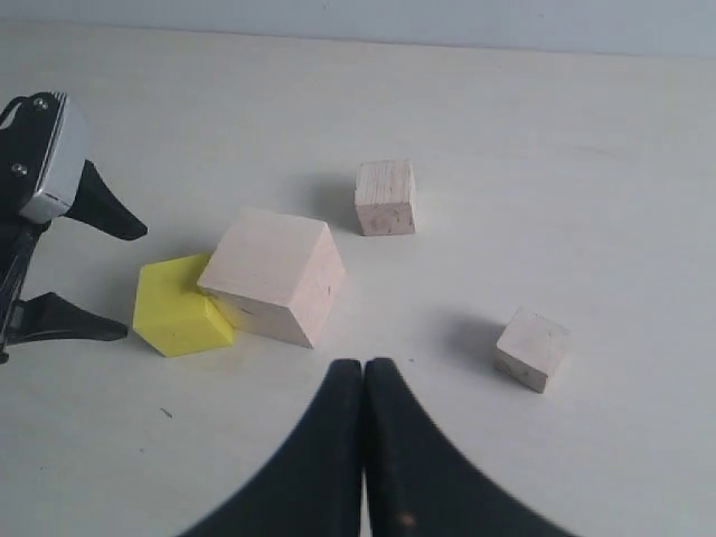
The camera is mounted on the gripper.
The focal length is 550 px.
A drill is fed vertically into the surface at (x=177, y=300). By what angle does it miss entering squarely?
2 degrees
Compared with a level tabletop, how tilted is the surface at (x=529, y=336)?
1 degree
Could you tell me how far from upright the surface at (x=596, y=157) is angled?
90 degrees
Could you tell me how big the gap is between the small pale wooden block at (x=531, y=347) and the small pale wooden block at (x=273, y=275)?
14.0 cm
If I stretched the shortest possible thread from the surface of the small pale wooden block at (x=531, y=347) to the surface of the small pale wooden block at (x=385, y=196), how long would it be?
12.9 cm
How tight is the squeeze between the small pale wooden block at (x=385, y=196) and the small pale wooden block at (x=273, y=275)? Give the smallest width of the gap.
4.1 cm
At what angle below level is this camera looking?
57 degrees
